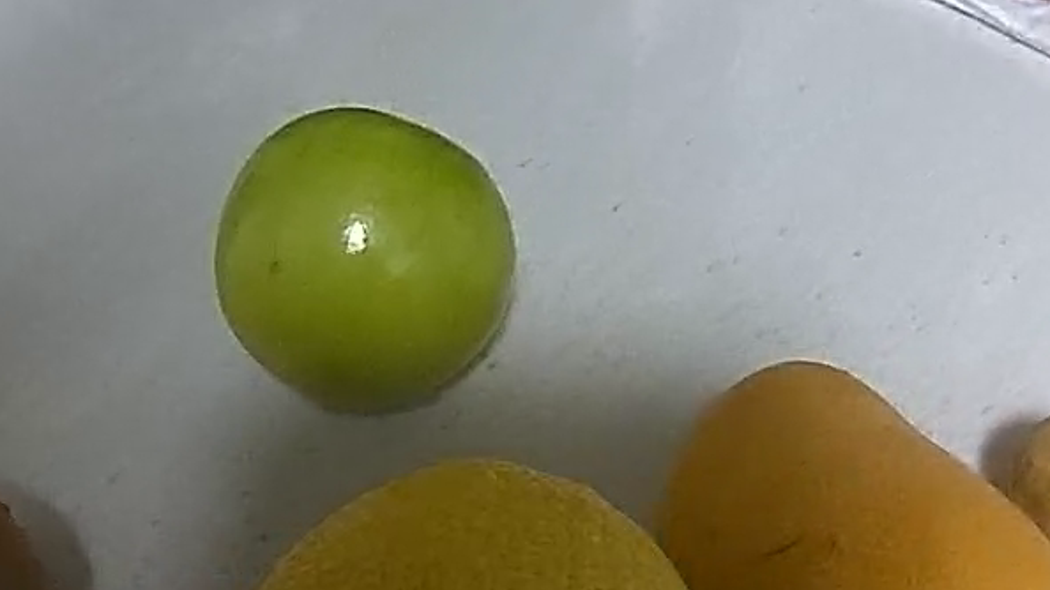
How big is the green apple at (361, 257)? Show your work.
Physical span ≈ 5.0 cm
Endpoints: (235, 179), (492, 339)
Span in the image = √((492 − 235)² + (339 − 179)²) = 303 px
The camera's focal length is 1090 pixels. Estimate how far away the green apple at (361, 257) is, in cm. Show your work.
Distance = focal length × physical span / span in the image = 1090 × 5.0 / 303 = 18.0 cm
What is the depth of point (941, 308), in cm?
19.4
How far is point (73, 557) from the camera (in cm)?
19.0
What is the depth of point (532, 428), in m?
0.192
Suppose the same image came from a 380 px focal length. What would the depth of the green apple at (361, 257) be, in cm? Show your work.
Distance = focal length × physical span / span in the image = 380 × 5.0 / 303 = 6.3 cm
